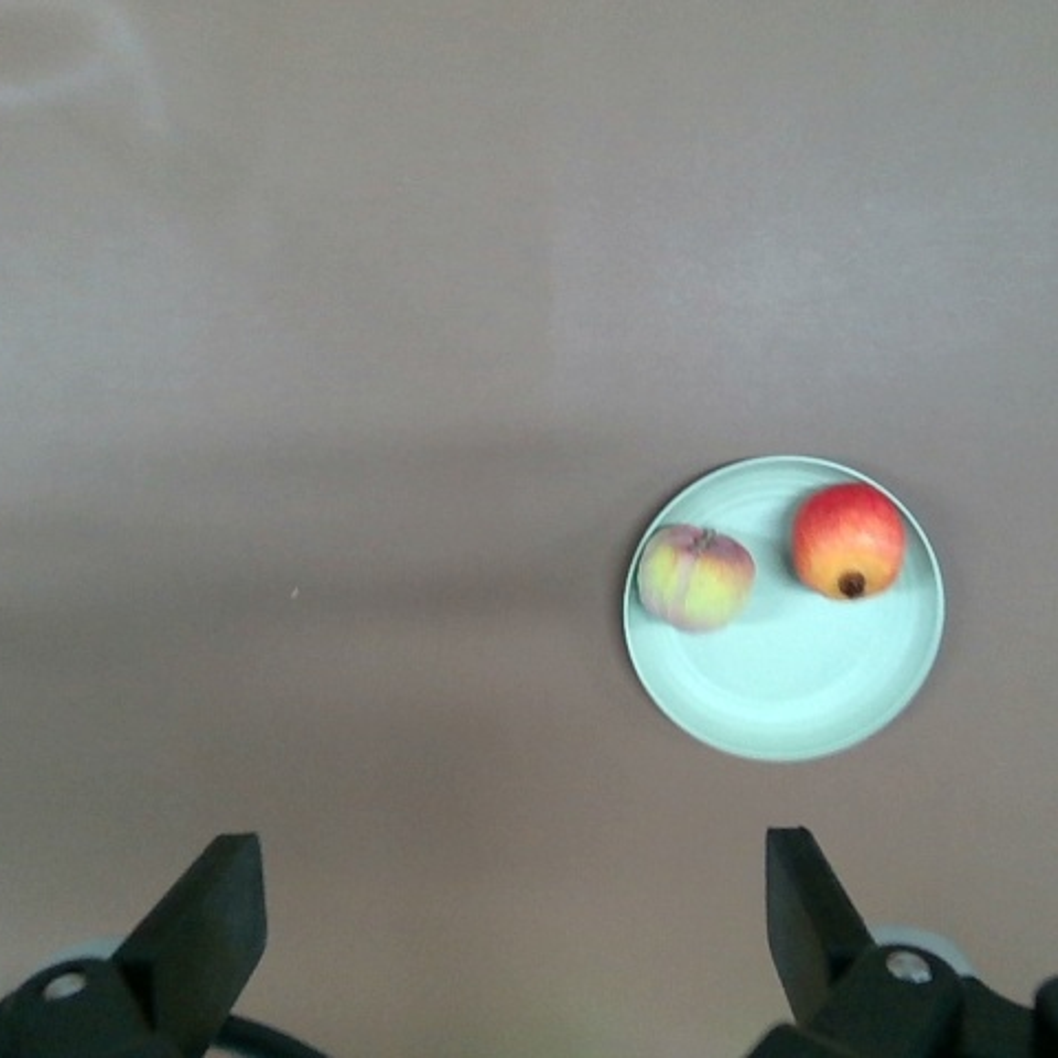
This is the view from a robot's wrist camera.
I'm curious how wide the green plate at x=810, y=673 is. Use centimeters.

About 22.9 centimeters.

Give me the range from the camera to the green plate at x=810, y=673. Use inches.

About 25.3 inches.

